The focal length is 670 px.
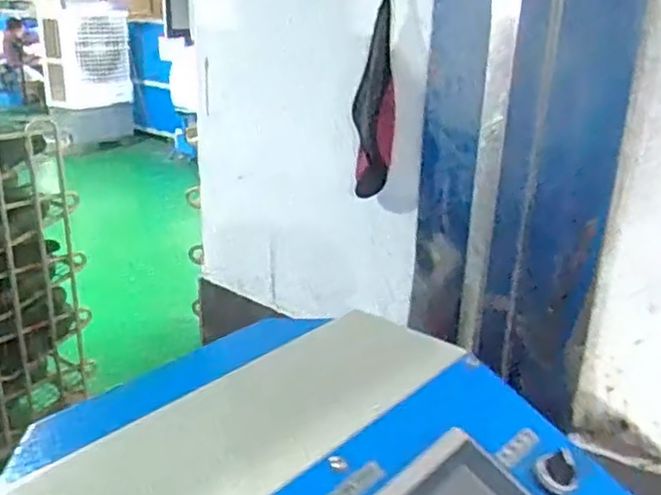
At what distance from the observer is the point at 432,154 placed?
1.120m

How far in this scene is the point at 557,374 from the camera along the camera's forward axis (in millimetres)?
1066

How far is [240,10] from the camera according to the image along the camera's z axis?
1.361 meters

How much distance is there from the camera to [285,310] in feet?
4.822

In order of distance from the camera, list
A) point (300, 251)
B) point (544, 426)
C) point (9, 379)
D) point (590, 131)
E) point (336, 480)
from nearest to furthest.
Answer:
point (336, 480), point (544, 426), point (590, 131), point (300, 251), point (9, 379)

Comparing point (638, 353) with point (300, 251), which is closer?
point (638, 353)

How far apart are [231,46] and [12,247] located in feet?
3.775

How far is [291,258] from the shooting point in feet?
4.703

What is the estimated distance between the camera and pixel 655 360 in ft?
3.102

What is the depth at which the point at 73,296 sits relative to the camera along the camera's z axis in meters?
2.326

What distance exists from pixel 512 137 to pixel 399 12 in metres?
0.284

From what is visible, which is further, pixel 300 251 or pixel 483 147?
pixel 300 251

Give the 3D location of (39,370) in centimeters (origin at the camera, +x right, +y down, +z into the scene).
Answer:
(-101.8, 43.0, 228.9)

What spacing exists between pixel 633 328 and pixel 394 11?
0.618m

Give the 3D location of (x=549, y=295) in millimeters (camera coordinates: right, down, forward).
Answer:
(337, 74, 1048)

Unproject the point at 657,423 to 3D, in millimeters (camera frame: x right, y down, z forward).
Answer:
(468, 251, 979)

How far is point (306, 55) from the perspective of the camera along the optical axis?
4.201ft

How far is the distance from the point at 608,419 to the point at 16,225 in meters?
1.855

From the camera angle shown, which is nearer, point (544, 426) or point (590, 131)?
point (544, 426)

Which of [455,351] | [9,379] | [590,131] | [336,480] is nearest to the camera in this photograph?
[336,480]

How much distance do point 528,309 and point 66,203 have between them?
1735 mm

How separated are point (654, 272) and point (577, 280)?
11.3cm

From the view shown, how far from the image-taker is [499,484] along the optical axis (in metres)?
0.464
